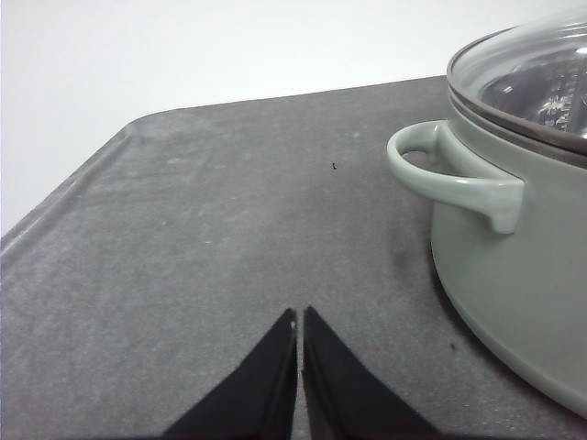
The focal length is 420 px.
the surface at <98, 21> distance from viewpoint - 26.7 in
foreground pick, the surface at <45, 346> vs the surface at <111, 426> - The surface at <111, 426>
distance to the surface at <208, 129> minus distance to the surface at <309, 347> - 21.8 in
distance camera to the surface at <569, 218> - 5.9 in
